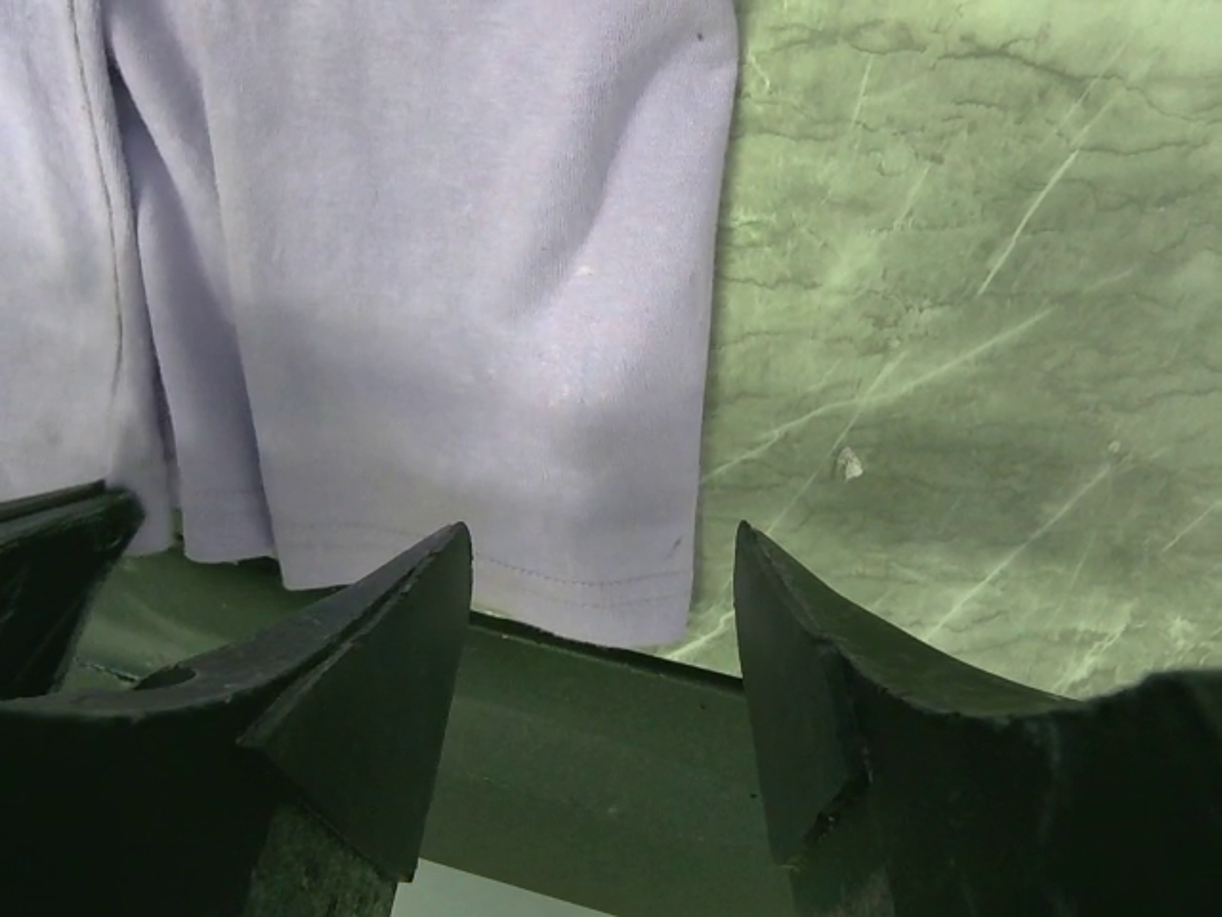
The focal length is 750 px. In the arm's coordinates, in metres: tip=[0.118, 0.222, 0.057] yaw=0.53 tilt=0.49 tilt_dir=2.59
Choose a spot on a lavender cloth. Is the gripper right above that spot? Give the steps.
Lavender cloth: at (401, 234)
Spot straight below the gripper: (652, 450)
Gap right in the image ~ -0.062 m
Gap up in the image ~ 0.052 m
Image right, in the arm's axes = (cos(yaw), sin(yaw)) = (cos(0.53), sin(0.53)) = (0.863, 0.506)
Image up, in the arm's axes = (-sin(yaw), cos(yaw)) = (-0.506, 0.863)
Move = gap right * image right + gap up * image up = -0.062 * (0.863, 0.506) + 0.052 * (-0.506, 0.863) = (-0.080, 0.014) m
New position = tip + move = (0.118, 0.222) + (-0.080, 0.014) = (0.038, 0.236) m
Distance to move = sqrt((-0.080)**2 + 0.014**2) = 0.081 m
Lined up (within 0.02 m)? 0.081 >= 0.02, so no
